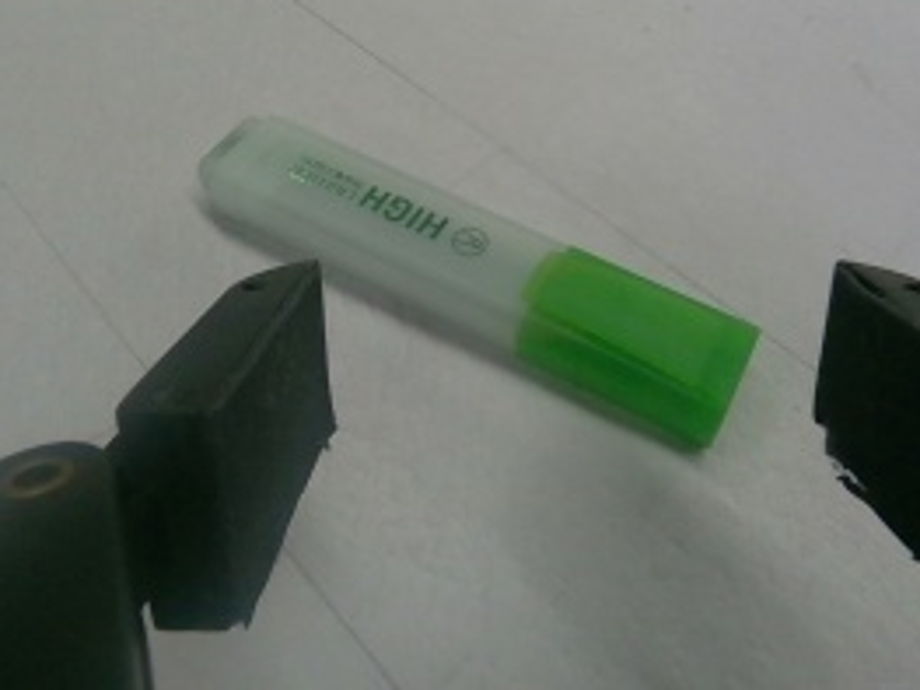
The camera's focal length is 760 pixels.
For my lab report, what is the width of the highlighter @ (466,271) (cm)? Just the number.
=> 2.5
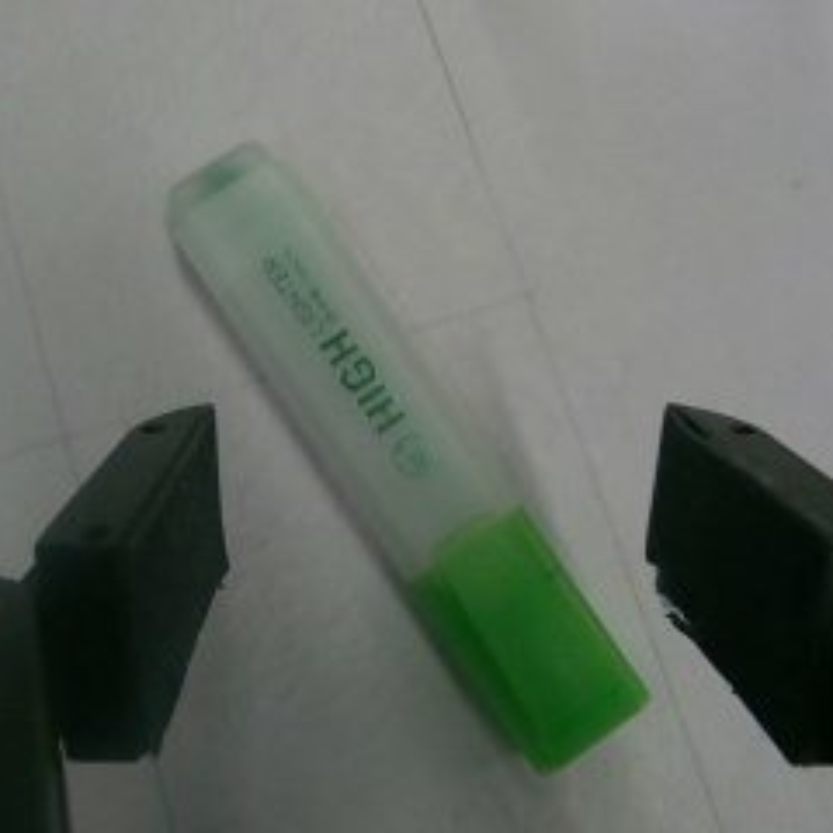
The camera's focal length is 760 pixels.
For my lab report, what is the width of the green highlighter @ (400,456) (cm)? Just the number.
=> 2.4
